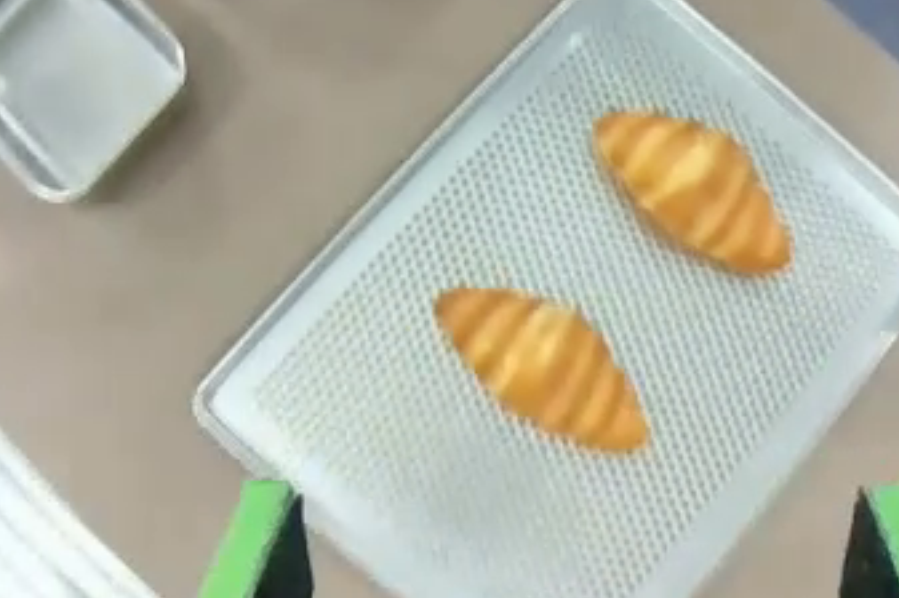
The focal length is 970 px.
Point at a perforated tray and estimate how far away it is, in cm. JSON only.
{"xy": [542, 551], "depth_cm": 56.2}
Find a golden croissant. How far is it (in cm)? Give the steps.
Pixel: (542, 361)
Edge pixels: (473, 289), (631, 448)
Size in the image = √((631 − 473)² + (448 − 289)²) = 224 px
True size ≈ 13.2 cm
Depth = focal length × true size / size in the image = 970 × 13.2 / 224 = 57.2 cm
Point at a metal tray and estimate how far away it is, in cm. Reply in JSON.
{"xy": [57, 62], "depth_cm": 58.1}
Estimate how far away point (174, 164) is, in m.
0.582
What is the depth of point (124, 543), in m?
0.531
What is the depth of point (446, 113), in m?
0.610
